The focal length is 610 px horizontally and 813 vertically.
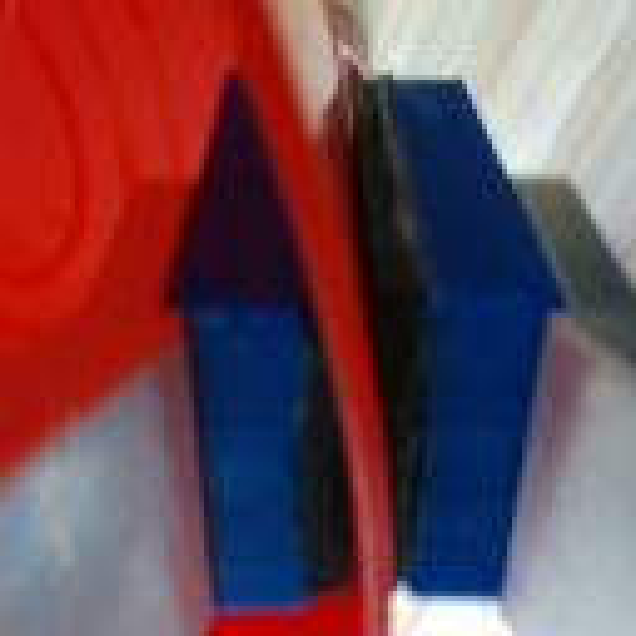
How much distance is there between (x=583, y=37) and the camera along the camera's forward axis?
537 mm

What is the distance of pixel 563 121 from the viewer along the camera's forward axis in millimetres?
563

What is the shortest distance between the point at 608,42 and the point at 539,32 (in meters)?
0.061

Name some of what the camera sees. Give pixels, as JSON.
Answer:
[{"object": "orange-red bowl", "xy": [111, 226]}]

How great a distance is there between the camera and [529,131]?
1.866ft

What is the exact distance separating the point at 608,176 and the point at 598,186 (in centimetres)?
1.1

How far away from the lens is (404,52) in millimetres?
553

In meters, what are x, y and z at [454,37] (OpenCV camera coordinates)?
(0.119, -0.184, 0.544)

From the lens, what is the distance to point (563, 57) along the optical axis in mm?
544

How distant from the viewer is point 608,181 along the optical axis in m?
0.578

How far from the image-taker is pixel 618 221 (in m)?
0.589

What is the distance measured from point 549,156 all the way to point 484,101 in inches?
2.93

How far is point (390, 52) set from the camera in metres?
0.554

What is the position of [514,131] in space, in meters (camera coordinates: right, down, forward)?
(0.180, -0.128, 0.570)
